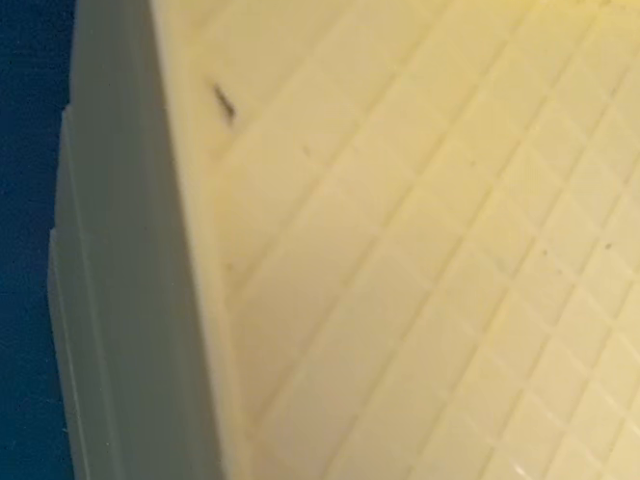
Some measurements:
Comparing point 324,144 and point 593,16, the smaller distance from the camera belongs to point 324,144.
Measured point to point, point 324,144 and point 597,219 are 5 cm apart.
The z-distance from the camera to point 149,99 is 8 cm.
From where the picture was taken, point 230,42 is about 9 cm away.
Point 597,219 sits 10 cm from the camera.
